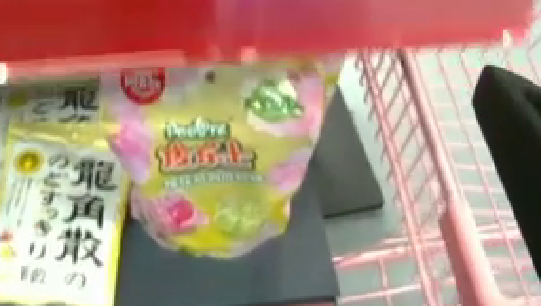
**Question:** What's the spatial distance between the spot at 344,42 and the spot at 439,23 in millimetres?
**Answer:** 41

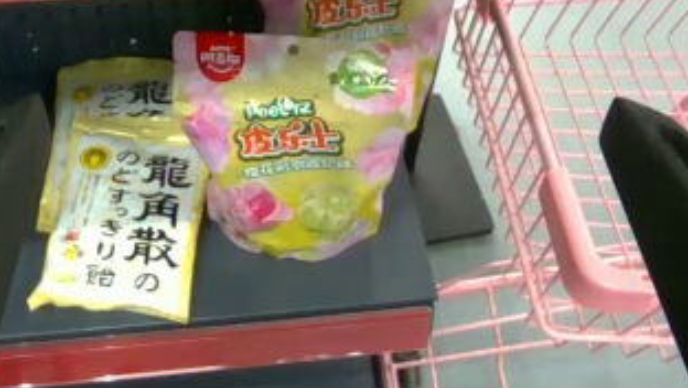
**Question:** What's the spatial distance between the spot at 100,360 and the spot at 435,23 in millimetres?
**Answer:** 390

